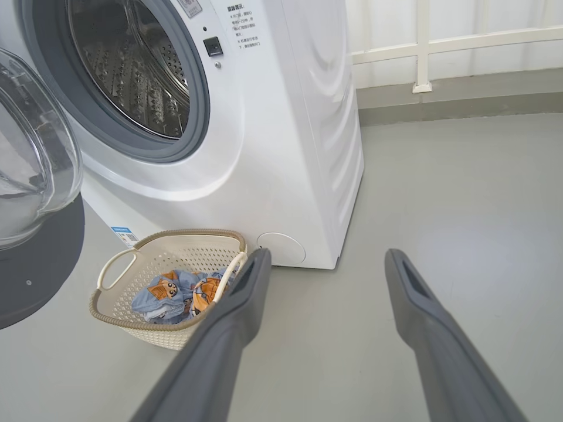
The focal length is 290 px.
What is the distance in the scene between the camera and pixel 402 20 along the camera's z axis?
0.981 meters

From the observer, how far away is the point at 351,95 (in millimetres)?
674

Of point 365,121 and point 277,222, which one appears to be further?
point 365,121

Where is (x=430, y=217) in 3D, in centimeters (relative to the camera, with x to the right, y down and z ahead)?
(34.5, 1.5, 64.0)

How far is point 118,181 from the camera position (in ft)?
2.062

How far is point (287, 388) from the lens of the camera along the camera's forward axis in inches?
17.86

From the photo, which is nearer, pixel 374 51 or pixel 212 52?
pixel 212 52

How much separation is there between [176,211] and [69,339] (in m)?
0.378

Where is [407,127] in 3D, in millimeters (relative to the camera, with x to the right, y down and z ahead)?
(464, -307, 1019)

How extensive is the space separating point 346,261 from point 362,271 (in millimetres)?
44

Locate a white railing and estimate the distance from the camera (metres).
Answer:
(424, 47), 0.959 metres

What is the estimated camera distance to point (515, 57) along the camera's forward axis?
0.970 meters

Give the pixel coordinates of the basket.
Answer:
[119, 266]

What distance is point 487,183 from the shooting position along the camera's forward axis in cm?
67.1

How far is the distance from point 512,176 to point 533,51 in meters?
0.659

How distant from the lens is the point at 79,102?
551mm

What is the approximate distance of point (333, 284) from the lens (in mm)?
579

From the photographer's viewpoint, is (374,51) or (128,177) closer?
(128,177)

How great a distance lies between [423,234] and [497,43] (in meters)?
0.797
